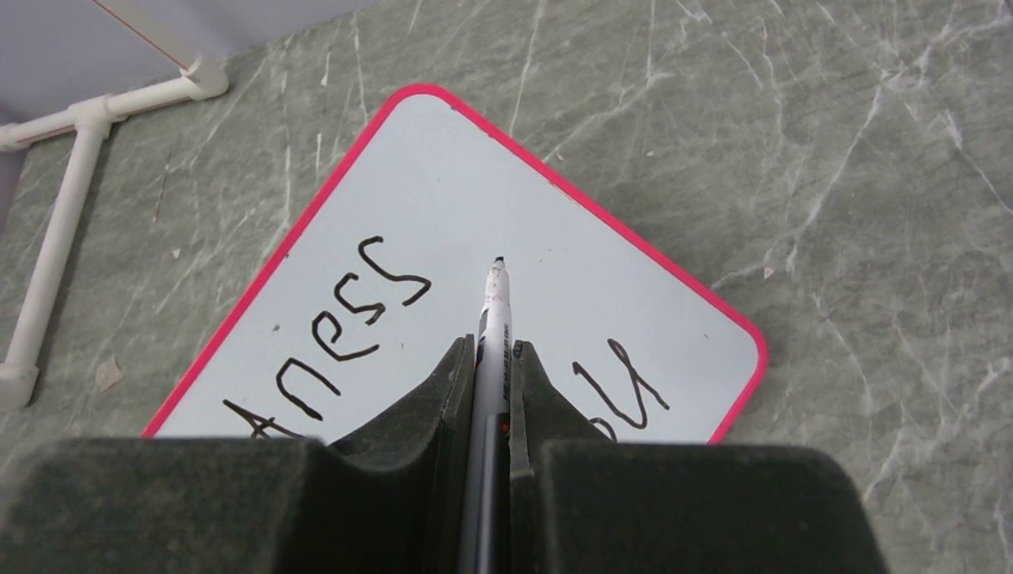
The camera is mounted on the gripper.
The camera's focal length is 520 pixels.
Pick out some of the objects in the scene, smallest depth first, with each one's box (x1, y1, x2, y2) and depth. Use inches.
whiteboard with pink border: [145, 85, 766, 442], 11.4 in
white pipe frame: [0, 0, 228, 411], 23.5 in

